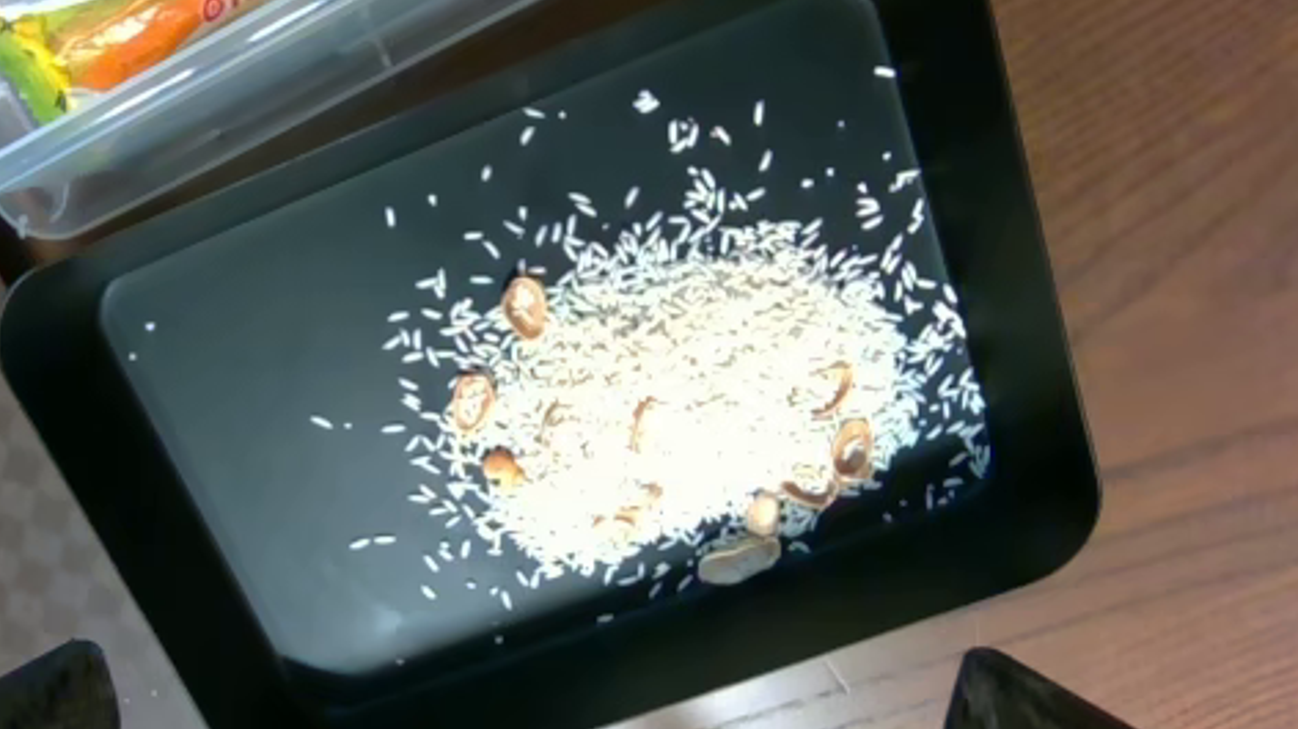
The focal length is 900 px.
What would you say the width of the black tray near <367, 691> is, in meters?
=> 0.195 m or so.
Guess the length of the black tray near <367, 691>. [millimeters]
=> 273 mm or so.
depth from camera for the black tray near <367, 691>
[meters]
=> It's about 0.315 m away.
